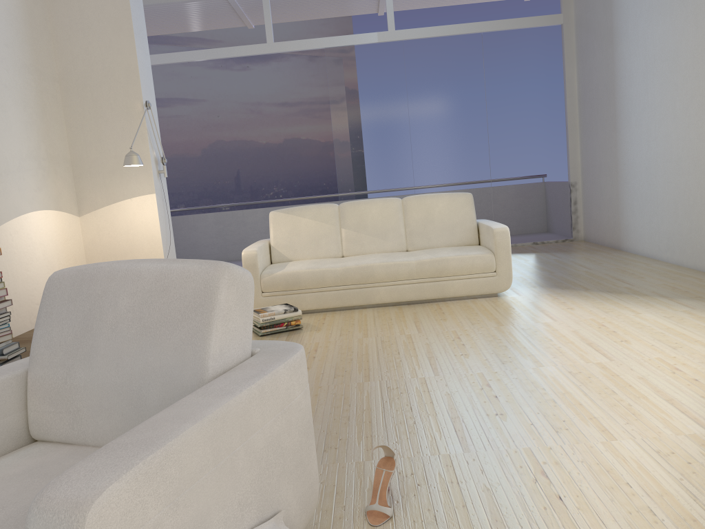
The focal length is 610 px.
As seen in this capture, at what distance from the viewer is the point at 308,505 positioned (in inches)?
65.8

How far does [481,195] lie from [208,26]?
4.74 m

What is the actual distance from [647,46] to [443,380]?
14.7ft

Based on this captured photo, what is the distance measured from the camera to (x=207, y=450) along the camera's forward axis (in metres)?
1.23

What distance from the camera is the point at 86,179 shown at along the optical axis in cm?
541

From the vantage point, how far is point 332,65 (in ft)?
25.5

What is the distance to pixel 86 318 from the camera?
5.49 ft

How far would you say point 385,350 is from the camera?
368 centimetres

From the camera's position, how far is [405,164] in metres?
7.92

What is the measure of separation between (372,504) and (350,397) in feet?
3.31

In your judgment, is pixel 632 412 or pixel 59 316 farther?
pixel 632 412

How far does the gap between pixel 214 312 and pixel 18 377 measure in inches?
25.6

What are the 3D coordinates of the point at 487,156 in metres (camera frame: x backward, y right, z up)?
(-7.89, 1.75, 1.39)

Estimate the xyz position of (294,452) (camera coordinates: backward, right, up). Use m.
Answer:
(-1.60, -0.15, -0.49)

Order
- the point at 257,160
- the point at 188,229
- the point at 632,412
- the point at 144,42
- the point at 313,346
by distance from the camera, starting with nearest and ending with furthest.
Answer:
the point at 632,412 < the point at 313,346 < the point at 144,42 < the point at 188,229 < the point at 257,160

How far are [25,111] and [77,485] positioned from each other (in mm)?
4536

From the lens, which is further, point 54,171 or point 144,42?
point 144,42

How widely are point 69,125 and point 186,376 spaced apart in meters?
4.60

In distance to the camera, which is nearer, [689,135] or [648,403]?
[648,403]

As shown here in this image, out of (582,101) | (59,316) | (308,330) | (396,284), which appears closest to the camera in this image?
(59,316)

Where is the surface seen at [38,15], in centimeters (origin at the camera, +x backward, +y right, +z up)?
(-505, -260, 206)

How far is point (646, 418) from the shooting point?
239 cm

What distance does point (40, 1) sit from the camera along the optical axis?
16.8 feet
